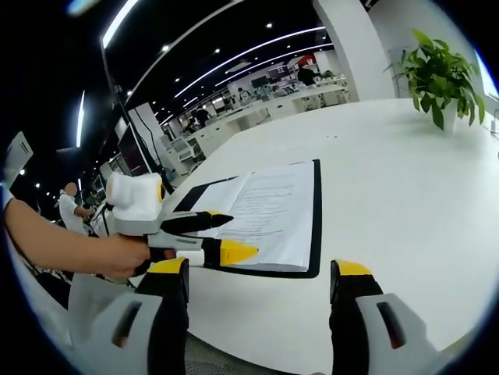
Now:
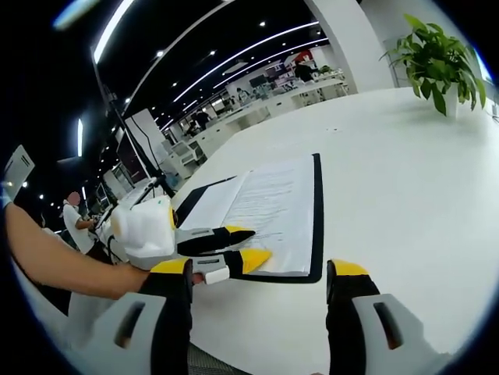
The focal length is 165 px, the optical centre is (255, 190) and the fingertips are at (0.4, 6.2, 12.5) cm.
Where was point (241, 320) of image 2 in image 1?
[241, 312]
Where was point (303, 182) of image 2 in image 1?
[304, 186]
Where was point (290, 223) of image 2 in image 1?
[290, 223]
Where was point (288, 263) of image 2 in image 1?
[287, 259]
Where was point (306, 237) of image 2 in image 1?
[305, 236]
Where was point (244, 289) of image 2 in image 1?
[244, 283]
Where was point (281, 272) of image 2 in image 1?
[281, 267]
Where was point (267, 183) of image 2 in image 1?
[269, 185]
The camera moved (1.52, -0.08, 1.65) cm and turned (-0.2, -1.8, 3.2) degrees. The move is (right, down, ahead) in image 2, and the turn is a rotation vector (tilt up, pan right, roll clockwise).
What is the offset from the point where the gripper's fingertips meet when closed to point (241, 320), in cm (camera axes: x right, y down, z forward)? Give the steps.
In image 1: (241, 312)
Lens distortion: too large to triangulate
Depth by eye ≈ 16.1 cm
Right of the camera ≈ -1.8 cm
Down from the camera ≈ 16.5 cm
From the fingertips = (right, down, depth) − fingertips = (-1.8, 16.5, 16.1) − (0.4, 6.2, 12.5) = (-2.2, 10.3, 3.6) cm
Between the fingers? no
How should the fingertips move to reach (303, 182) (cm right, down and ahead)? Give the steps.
In image 1: (304, 186)
Lens distortion: small
Without the rotation = (304, 186) rotated by (0.2, 1.8, -3.2) degrees = (309, 182)
Parallax in x = 309 − 303 = 6 px, too small to triangulate
Depth by eye ≈ 32.2 cm
Right of the camera ≈ 9.7 cm
Down from the camera ≈ -1.7 cm
From the fingertips = (right, down, depth) − fingertips = (9.7, -1.7, 32.2) − (0.4, 6.2, 12.5) = (9.3, -7.9, 19.7) cm
Between the fingers? no
